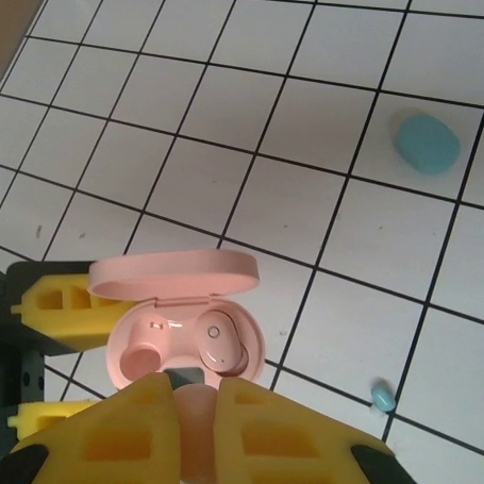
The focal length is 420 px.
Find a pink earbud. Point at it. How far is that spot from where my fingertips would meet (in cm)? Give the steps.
Where the fingertips would meet: pixel (197, 400), depth ≈ 9.3 cm
Pink earbud: pixel (222, 353), depth ≈ 14.3 cm
Forward = object depth − fingertip depth = 14.3 − 9.3 = 5.0 cm
Right of the fingertips ≈ 1.0 cm
Down from the fingertips ≈ 0.2 cm
Distance = √(forward² + right² + down²) = √(5.0² + 1.0² + 0.2²) = 5.1 cm
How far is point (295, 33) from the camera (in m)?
0.484
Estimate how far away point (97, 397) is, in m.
0.436
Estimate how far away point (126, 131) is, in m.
0.519
